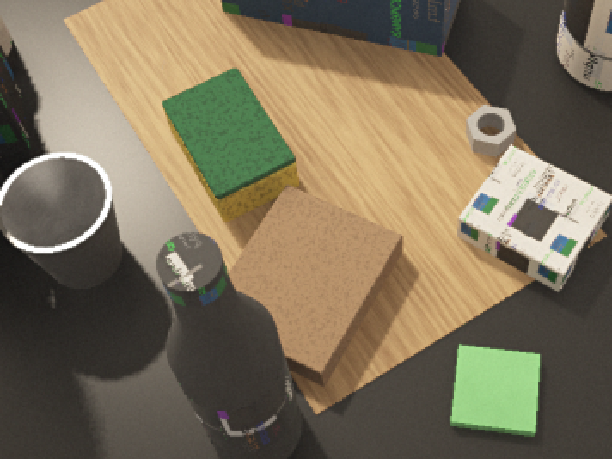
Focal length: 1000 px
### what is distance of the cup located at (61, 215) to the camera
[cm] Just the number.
72.3

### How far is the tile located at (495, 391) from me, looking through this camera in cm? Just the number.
64.4

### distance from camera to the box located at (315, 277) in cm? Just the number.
67.6

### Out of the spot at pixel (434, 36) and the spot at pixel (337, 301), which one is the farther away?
spot at pixel (434, 36)

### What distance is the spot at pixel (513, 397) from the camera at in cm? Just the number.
64.0

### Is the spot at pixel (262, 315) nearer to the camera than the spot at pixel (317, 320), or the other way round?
spot at pixel (262, 315)

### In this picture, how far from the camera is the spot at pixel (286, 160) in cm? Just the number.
70.8

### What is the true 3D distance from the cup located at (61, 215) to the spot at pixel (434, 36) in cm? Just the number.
31.1

